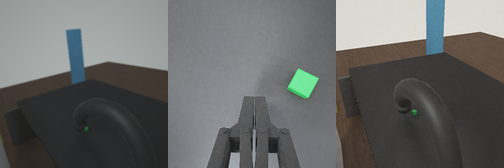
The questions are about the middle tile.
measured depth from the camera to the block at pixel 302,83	0.13 m
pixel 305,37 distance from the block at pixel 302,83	0.06 m
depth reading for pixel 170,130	0.18 m
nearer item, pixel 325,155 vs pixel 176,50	pixel 325,155
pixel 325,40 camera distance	0.15 m
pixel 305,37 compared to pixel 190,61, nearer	pixel 305,37
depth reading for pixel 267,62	0.16 m
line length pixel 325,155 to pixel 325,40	0.13 m
